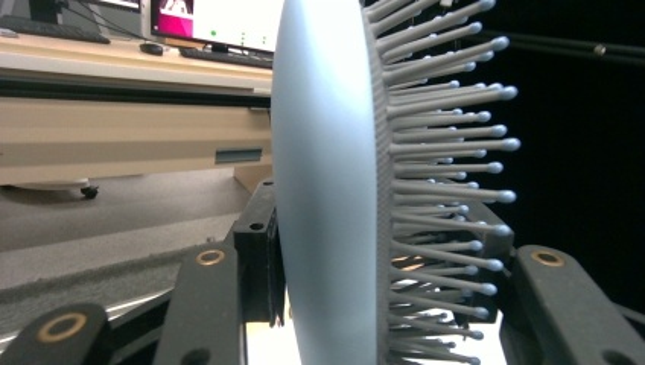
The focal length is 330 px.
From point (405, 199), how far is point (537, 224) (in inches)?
48.04

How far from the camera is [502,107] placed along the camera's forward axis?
3.690ft

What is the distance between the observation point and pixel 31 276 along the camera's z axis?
110.8 cm

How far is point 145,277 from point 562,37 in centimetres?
155.6

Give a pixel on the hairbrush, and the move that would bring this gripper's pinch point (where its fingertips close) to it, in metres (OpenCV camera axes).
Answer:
[327, 190], offset (-0.009, -0.006, -0.051)

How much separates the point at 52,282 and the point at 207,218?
0.639 metres

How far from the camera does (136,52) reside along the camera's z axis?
115.0cm

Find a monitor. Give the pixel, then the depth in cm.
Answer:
(212,23), 143.9 cm

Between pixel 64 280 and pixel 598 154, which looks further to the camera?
pixel 64 280

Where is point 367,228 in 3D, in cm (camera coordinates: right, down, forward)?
(0.9, 0.9, 6.5)

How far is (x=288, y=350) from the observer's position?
329mm

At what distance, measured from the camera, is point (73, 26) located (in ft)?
4.102

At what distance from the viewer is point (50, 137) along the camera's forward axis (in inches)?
40.32

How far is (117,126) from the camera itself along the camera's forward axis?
111.7 cm

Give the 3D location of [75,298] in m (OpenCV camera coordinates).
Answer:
(-0.807, 0.378, 1.065)

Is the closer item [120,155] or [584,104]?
[584,104]

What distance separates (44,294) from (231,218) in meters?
0.767

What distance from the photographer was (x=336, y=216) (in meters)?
0.064

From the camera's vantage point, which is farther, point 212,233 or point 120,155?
point 212,233
